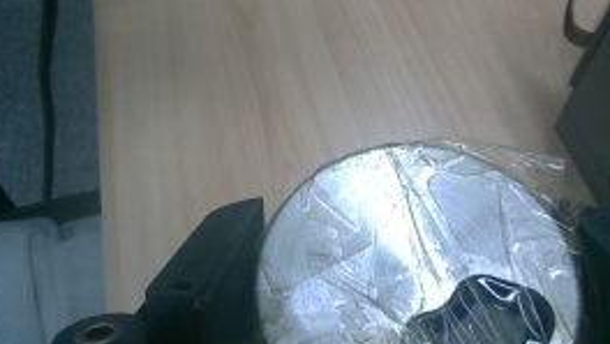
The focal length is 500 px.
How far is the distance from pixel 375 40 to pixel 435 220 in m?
0.46

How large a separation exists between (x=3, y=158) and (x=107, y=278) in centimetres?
111.1

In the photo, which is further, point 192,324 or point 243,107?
point 243,107

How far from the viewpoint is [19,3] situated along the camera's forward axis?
1677mm

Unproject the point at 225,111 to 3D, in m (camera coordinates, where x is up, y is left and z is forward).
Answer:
(0.056, 0.074, 0.491)

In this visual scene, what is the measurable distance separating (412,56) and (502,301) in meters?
0.46

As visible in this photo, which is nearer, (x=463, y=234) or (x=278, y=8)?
(x=463, y=234)

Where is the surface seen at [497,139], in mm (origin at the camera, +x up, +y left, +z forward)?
(29, -174, 440)

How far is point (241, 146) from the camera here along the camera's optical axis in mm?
466

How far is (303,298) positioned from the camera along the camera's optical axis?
8.6 cm

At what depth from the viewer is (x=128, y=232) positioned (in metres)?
0.43

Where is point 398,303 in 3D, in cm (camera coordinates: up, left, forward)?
(-2.2, -1.6, 8.2)

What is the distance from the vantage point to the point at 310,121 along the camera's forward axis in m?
0.47

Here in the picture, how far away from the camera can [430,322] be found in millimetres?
80

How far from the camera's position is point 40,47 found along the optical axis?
1554 millimetres

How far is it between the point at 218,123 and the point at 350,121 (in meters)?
0.12

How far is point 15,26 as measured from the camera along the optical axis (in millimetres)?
1615

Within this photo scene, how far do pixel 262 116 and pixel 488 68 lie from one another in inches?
8.94

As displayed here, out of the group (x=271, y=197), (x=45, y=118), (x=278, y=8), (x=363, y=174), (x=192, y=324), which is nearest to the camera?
(x=192, y=324)

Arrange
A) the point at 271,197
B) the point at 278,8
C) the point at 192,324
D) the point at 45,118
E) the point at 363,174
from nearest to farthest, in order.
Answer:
1. the point at 192,324
2. the point at 363,174
3. the point at 271,197
4. the point at 278,8
5. the point at 45,118

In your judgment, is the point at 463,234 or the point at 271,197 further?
the point at 271,197

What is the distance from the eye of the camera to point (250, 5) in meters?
0.57

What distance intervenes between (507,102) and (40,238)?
448 millimetres
